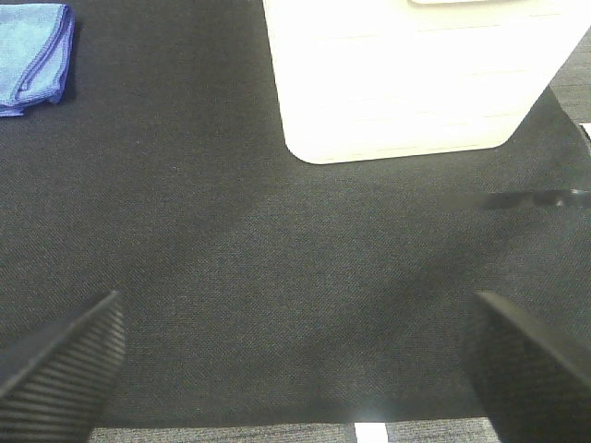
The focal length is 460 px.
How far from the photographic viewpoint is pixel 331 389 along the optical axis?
0.311 m

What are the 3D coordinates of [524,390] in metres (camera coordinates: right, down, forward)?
(0.043, 0.035, 0.088)

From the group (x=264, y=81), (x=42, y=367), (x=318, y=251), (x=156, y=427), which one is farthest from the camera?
(x=264, y=81)

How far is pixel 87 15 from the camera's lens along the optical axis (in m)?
0.547

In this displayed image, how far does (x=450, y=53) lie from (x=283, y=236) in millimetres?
182

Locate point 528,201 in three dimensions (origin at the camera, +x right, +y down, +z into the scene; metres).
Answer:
(0.195, -0.003, 0.390)

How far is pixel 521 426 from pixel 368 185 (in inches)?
12.67

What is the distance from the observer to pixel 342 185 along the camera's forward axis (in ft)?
1.325

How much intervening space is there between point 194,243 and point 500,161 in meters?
0.277

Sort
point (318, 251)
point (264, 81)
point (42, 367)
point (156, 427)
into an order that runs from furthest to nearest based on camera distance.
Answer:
point (264, 81), point (318, 251), point (156, 427), point (42, 367)

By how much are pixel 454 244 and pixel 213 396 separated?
214 mm

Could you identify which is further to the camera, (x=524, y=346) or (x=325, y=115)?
(x=325, y=115)

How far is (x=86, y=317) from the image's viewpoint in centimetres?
9.1

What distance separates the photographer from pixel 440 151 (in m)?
0.416

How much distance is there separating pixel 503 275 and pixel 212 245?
0.227 metres

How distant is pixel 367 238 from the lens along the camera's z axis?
1.227ft

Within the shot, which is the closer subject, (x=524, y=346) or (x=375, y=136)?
(x=524, y=346)

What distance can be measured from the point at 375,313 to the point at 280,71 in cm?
18.7

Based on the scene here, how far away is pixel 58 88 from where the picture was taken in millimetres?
459

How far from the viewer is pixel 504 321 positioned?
3.71 inches

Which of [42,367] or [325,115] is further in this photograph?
[325,115]

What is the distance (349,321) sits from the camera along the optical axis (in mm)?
336

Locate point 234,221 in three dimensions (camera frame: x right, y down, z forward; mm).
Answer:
(-51, 14, 385)
